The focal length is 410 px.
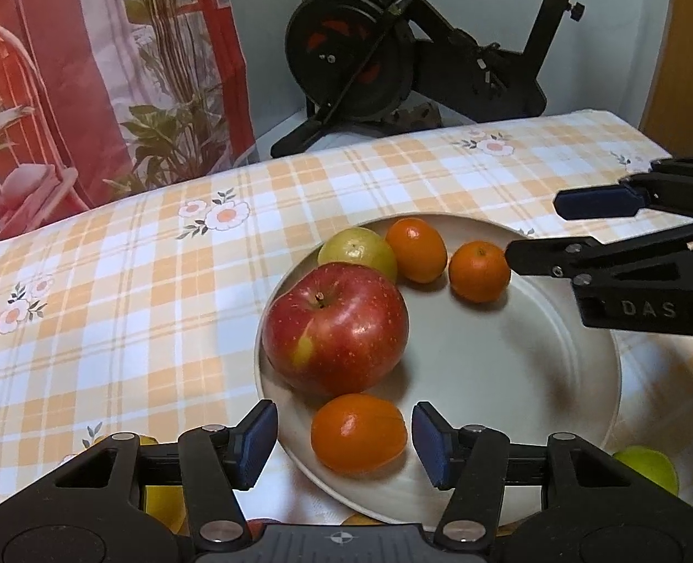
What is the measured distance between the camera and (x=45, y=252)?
325 millimetres

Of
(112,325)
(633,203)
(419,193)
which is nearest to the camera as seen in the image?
(633,203)

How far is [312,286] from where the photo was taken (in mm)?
187

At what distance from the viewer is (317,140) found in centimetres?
138.4

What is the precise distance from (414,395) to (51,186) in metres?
0.595

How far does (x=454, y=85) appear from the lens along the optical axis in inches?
43.15

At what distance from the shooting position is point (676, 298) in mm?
100

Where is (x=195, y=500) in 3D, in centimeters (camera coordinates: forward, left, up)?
(6.7, 2.9, -4.1)

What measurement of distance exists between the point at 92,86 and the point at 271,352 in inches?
23.88

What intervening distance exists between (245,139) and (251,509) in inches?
37.28

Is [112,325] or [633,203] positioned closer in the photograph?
[633,203]

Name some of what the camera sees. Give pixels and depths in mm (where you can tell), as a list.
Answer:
- exercise bike (406, 50): 1071 mm
- green fruit (649, 469)
- red apple (335, 325): 171 mm
- printed backdrop (48, 77): 426 mm
- yellow-green fruit (358, 251): 223 mm
- orange (358, 433): 164 mm

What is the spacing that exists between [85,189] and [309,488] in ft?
2.020

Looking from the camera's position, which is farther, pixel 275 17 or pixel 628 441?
pixel 275 17

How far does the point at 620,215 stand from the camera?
183 millimetres

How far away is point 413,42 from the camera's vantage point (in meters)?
1.063

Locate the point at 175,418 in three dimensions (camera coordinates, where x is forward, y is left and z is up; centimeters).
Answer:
(20.8, 9.6, -7.5)

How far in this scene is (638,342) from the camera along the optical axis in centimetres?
21.9
